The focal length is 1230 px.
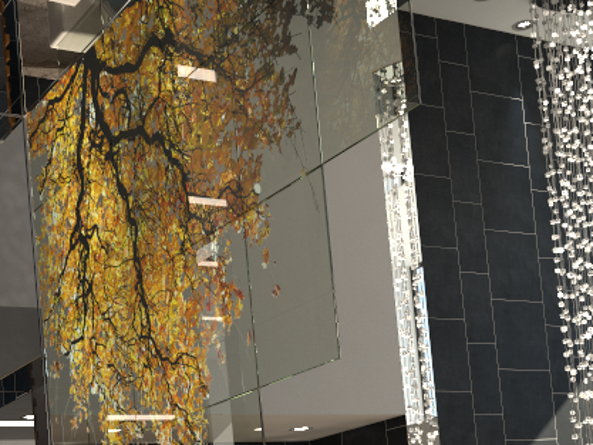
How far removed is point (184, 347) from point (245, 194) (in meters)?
0.63

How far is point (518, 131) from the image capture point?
1051 cm

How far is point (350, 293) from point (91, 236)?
4.26 m

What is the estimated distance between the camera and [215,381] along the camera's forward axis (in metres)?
4.13

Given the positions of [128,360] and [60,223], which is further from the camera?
[60,223]

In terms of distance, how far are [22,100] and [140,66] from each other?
1713 mm

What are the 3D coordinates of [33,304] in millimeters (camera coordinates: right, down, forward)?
(-644, 197, 3024)

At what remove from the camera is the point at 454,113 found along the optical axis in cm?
1018

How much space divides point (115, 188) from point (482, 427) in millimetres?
5308

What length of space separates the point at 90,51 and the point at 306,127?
1657 millimetres

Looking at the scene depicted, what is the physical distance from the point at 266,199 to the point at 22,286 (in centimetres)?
111

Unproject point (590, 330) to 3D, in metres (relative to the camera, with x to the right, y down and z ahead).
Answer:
(2.07, 0.76, 8.78)

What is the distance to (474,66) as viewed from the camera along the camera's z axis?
1044 cm

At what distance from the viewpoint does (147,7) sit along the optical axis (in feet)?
15.6

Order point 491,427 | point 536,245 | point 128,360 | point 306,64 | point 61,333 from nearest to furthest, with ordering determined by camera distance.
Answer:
point 306,64 → point 128,360 → point 61,333 → point 491,427 → point 536,245

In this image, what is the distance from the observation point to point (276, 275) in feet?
12.7

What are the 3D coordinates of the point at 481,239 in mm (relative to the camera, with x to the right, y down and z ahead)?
(1450, 152, 9972)

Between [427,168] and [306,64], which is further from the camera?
[427,168]

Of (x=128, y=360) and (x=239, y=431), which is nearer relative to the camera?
(x=239, y=431)

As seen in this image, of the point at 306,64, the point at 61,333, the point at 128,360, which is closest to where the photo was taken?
the point at 306,64

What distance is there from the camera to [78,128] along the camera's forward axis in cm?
522

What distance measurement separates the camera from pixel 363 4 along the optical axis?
3599mm

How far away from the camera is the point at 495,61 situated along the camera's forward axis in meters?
10.6
